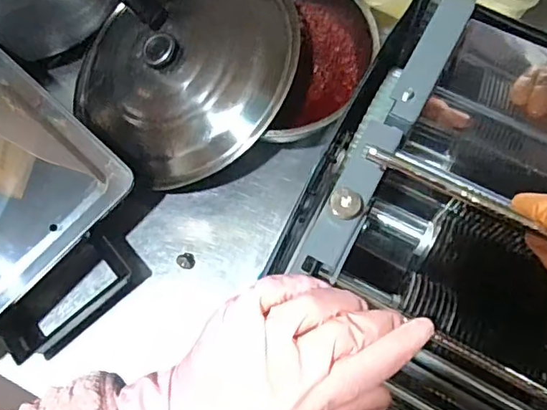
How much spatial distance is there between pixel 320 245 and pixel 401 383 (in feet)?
0.336

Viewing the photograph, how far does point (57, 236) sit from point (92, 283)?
0.098 m

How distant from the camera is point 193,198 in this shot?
660 millimetres

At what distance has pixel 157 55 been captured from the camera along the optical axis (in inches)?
24.39

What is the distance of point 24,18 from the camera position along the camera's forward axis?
0.614 metres

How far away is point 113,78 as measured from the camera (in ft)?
2.209

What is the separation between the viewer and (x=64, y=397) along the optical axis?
319 millimetres

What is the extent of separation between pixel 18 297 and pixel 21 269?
0.096ft

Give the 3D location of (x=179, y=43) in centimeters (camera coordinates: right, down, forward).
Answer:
(-11.4, -19.7, 63.0)

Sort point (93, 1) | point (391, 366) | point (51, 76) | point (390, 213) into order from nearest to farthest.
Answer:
1. point (391, 366)
2. point (390, 213)
3. point (93, 1)
4. point (51, 76)

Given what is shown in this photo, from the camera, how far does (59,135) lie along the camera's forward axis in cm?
58.4

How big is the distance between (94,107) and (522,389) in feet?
1.912

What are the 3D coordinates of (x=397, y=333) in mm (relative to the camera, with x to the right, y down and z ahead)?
(68, 71, 302)

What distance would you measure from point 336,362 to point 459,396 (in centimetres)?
10.6

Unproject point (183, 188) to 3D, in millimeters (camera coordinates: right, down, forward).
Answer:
(-107, -19, 623)

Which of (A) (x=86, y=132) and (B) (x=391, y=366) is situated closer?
(B) (x=391, y=366)

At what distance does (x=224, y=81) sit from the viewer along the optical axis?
60.5 cm

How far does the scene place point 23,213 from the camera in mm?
669

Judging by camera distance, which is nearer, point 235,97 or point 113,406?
point 113,406

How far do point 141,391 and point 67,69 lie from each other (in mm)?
539

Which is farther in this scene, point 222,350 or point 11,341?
point 11,341

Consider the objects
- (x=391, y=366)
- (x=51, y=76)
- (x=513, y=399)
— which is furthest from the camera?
(x=51, y=76)

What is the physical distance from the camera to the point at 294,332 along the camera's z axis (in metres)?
0.285
